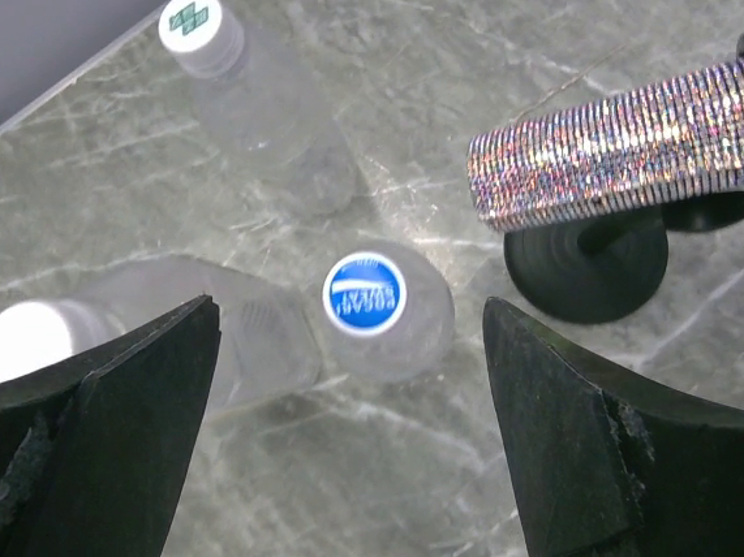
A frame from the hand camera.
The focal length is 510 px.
Operator: If this photo were rotated 90 degrees clockwise, would the bottle cap seen at (365,289) be below or above the white cap seen at (203,35)?
Robot: below
Operator: To grab the white cap seen at (203,35), should the operator jog the gripper to the right or left, as seen in the camera image?
Robot: left
